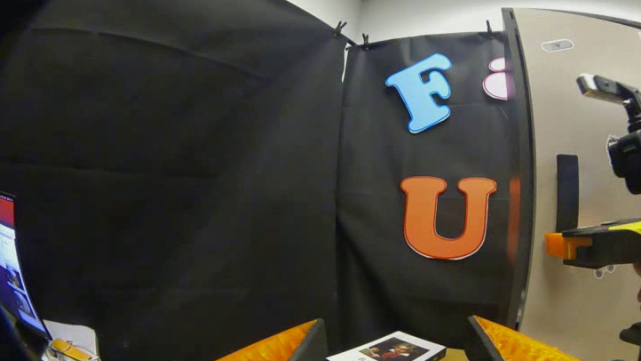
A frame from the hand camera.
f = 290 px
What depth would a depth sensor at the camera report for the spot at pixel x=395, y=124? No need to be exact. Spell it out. Nine hundred fifty-four millimetres.
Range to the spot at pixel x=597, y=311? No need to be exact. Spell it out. Two hundred fifteen millimetres.
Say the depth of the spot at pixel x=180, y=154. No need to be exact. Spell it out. Six hundred forty-six millimetres.
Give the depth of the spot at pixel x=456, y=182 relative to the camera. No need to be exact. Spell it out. Seven hundred seventy-four millimetres.
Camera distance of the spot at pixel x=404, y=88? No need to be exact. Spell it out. Nine hundred sixty-two millimetres.
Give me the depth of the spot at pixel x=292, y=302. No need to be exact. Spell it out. Eight hundred thirteen millimetres.
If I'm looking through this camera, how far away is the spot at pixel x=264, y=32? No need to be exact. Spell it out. Seven hundred seventy-five millimetres.
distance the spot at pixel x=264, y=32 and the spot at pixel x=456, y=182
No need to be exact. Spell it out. Eight hundred six millimetres.
